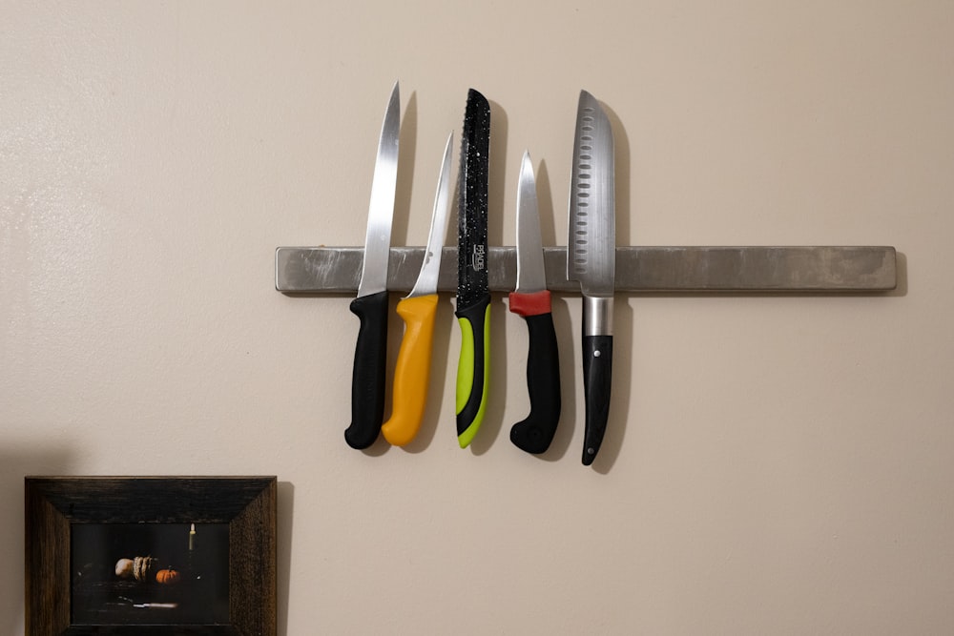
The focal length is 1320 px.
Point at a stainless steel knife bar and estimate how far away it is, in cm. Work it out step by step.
Location: (628, 270)
Opposite edges: (275, 270), (895, 270)
Size in the image = 895 - 275 = 620 px
Real size: about 50.9 cm
Distance from the camera = focal length * real size / size in the image = 1320 * 50.9 / 620 = 108.4 cm
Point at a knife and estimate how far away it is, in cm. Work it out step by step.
Location: (592, 259)
Opposite edges: (584, 91), (595, 457)
Size in the image = sqrt((595 - 584)^2 + (457 - 91)^2) = 366 px
Real size: about 29.9 cm
Distance from the camera = focal length * real size / size in the image = 1320 * 29.9 / 366 = 107.8 cm
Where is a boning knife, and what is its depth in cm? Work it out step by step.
Location: (376, 288)
Opposite edges: (362, 445), (396, 82)
Size in the image = sqrt((396 - 362)^2 + (445 - 82)^2) = 365 px
Real size: about 29.6 cm
Distance from the camera = focal length * real size / size in the image = 1320 * 29.6 / 365 = 107.0 cm
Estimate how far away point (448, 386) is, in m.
1.101
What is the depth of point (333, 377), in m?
1.097
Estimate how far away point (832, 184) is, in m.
1.107
